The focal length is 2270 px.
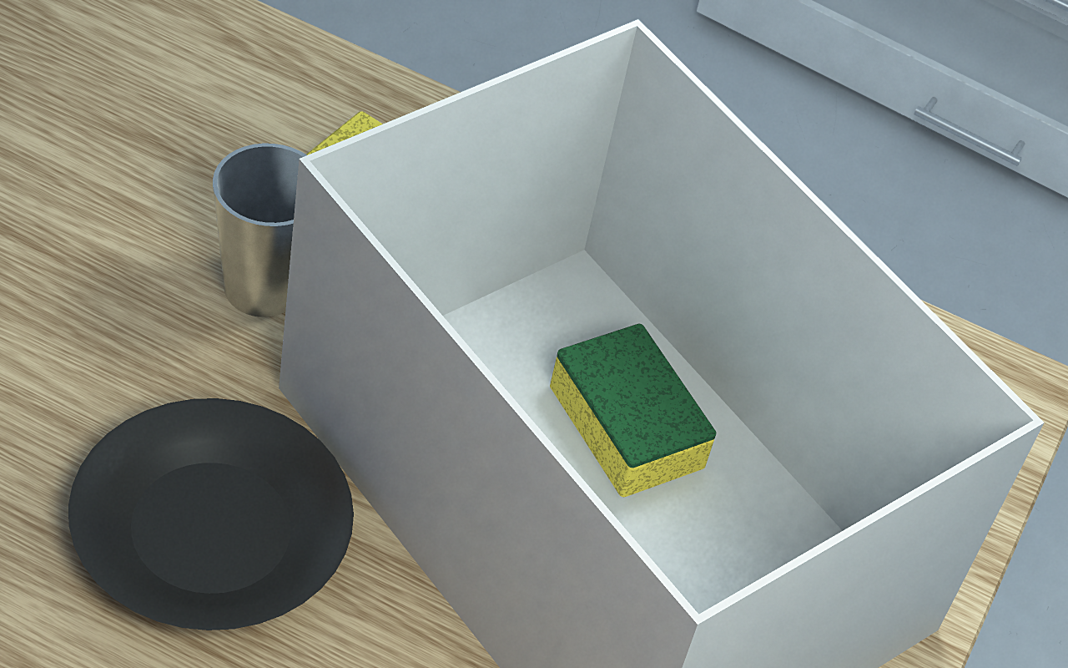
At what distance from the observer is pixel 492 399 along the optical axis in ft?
4.14

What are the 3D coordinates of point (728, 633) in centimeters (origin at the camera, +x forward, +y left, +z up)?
(121.3, -10.4, -16.0)

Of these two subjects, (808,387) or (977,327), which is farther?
(977,327)

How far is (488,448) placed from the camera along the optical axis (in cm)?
129.1

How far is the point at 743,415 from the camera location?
1.54 metres

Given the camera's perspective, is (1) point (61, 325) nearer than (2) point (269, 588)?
No

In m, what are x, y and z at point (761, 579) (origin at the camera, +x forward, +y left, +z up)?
(1.196, -0.120, -0.130)

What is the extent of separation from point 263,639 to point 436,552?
0.12 metres

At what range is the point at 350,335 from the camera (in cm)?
138.4

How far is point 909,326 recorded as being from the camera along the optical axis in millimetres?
1354

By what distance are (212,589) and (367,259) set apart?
23.8cm

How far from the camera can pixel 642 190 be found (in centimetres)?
153.4

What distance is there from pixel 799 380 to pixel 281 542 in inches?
13.74

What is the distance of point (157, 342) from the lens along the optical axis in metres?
1.52

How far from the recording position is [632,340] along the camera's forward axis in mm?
1527

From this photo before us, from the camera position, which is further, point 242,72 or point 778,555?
point 242,72

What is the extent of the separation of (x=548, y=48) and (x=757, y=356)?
1.22 metres

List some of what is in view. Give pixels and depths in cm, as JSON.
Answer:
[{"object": "cup", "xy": [251, 243], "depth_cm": 148.0}]
